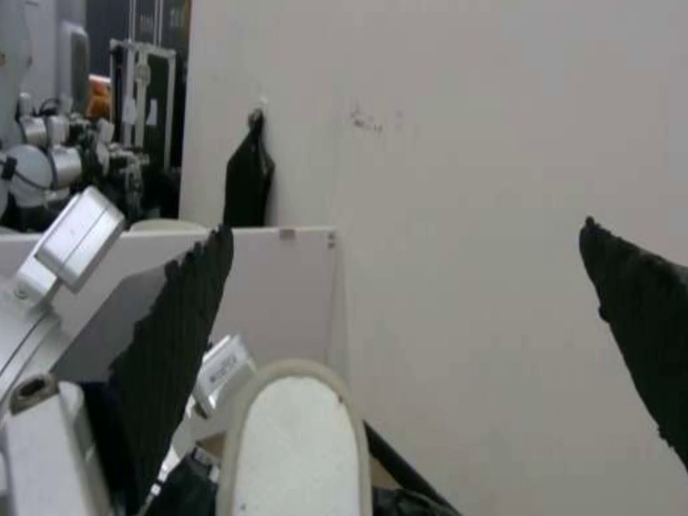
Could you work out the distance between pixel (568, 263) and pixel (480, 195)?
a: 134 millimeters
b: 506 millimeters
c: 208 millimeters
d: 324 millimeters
c
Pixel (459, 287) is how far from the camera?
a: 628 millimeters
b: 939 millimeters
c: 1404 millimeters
b
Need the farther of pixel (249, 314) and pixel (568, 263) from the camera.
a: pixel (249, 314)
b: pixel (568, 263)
a
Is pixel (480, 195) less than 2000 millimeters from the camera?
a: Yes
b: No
a
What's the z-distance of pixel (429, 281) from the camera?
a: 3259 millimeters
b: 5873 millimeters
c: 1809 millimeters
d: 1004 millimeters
d
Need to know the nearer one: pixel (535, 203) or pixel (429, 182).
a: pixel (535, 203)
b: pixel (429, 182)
a
